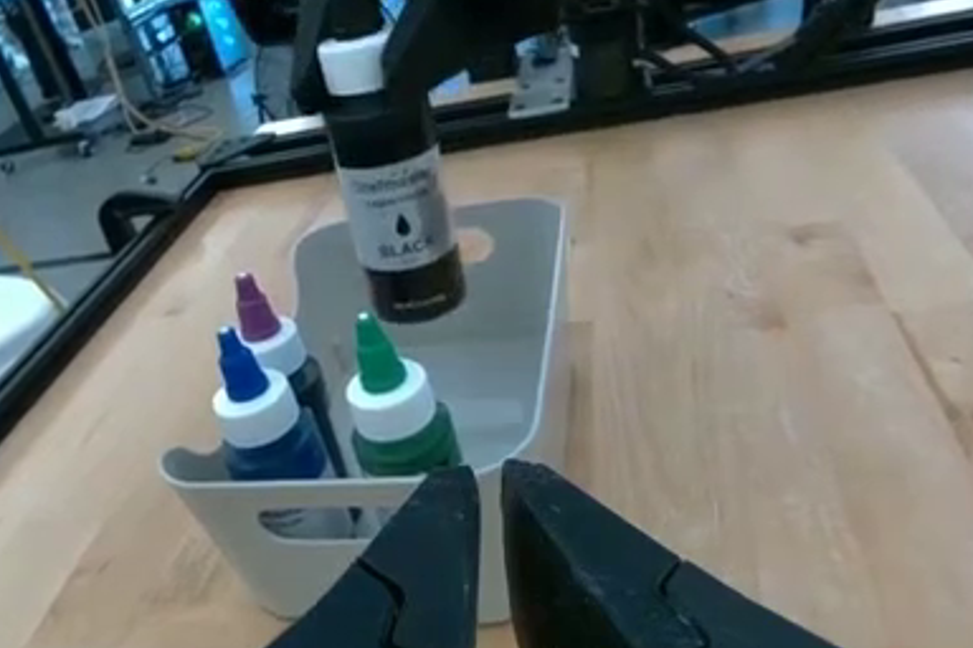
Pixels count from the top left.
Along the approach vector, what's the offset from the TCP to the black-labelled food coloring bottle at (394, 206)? approx. 16.6 cm
